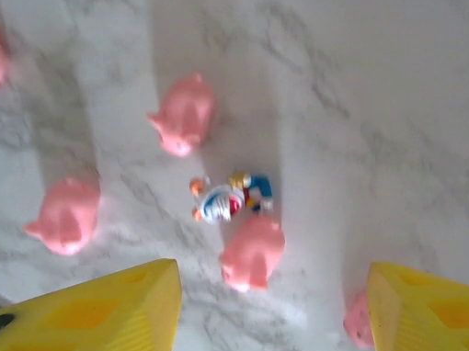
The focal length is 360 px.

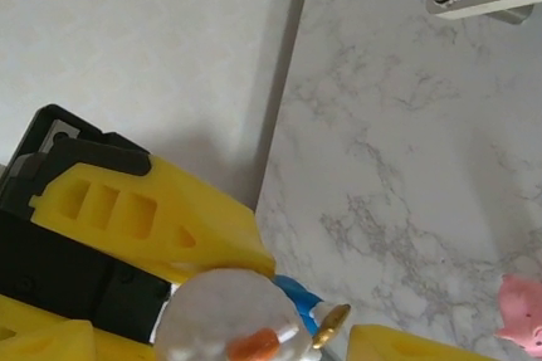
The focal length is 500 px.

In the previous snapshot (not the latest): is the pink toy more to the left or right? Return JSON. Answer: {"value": "left"}
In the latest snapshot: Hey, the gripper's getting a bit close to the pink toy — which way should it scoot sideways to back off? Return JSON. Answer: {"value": "left"}
